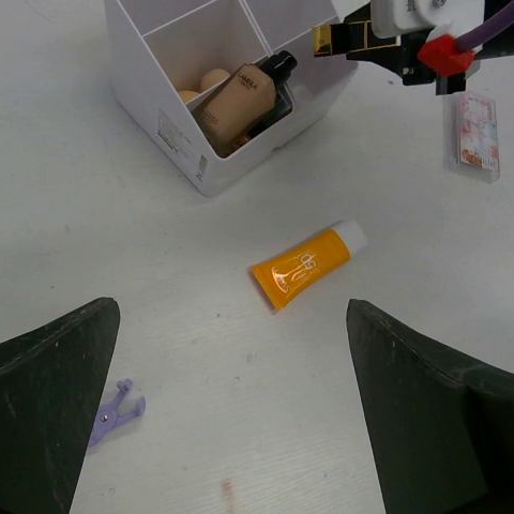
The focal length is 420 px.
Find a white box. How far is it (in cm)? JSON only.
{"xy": [166, 42], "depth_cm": 32.3}
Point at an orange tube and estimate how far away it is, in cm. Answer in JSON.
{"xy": [288, 273], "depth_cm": 37.6}
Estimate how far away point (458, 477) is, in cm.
7.0
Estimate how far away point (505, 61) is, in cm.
57.2
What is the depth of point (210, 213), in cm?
39.5
